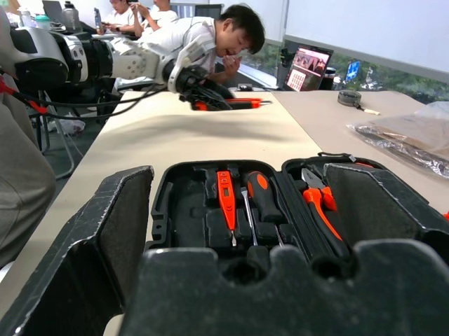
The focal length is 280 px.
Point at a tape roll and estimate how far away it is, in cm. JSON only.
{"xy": [348, 97], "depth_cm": 67.8}
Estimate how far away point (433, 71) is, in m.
0.799
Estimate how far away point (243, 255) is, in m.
0.251
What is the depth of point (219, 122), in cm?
54.2
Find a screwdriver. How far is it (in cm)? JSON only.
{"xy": [226, 197], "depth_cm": 30.6}
